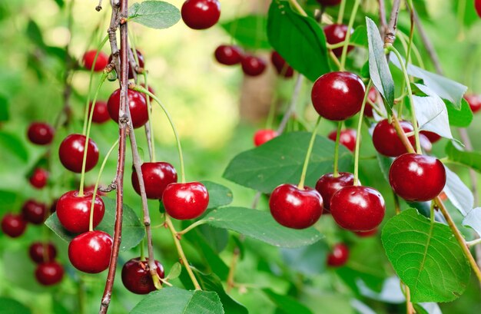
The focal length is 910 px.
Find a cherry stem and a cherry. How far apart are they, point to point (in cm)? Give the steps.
Cherry stem: at (308, 155), depth ≈ 32.9 cm
Cherry: at (357, 208), depth ≈ 30.8 cm
Offset in the image plane ≈ 2.4 cm
Depth offset = 32.9 − 30.8 = 2.1 cm
Total distance = √(offset in the image plane² + depth offset²) = √(2.4² + 2.1²) = 3.2 cm
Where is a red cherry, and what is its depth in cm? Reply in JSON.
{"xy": [417, 177], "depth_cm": 29.9}
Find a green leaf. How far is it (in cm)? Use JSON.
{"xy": [285, 161], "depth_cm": 41.0}
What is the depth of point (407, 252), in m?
0.329
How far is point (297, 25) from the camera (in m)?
0.396
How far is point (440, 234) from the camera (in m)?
0.332
